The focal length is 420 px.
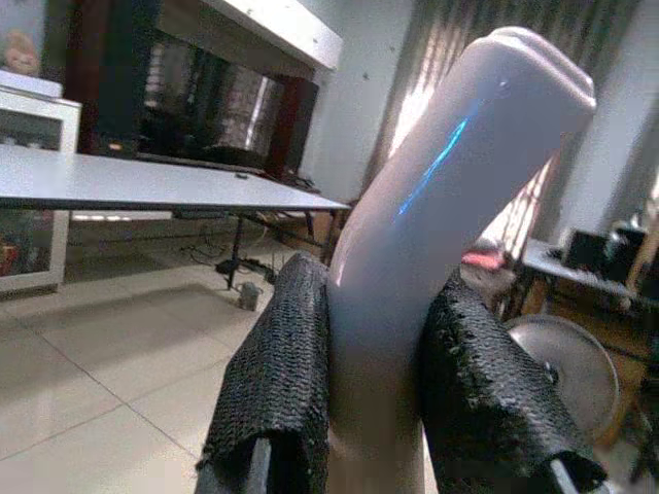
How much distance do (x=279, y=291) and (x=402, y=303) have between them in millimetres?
25

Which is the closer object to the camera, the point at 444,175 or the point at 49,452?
the point at 444,175

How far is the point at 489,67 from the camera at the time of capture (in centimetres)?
6.9

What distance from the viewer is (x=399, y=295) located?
73mm

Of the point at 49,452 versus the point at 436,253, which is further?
the point at 49,452

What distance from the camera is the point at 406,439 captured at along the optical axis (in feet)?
0.264

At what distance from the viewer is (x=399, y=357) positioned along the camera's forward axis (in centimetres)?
7.6

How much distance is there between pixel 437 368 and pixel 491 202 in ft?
0.099

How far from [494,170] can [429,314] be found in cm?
2.8

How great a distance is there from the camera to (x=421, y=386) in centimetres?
7.6

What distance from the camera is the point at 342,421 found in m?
0.080

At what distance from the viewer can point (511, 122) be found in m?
0.069

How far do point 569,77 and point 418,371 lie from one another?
0.059m

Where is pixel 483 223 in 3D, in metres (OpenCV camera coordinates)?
(0.028, -0.004, 0.075)

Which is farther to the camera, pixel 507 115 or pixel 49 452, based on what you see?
pixel 49 452

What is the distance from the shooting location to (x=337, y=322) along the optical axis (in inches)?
3.04

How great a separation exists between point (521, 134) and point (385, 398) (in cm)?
5.3

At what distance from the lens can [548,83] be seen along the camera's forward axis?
0.068m

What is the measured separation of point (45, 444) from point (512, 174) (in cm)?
126.9

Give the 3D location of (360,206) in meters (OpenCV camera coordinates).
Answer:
(0.006, -0.008, 0.083)

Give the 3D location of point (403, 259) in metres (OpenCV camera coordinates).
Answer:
(0.013, 0.003, 0.072)
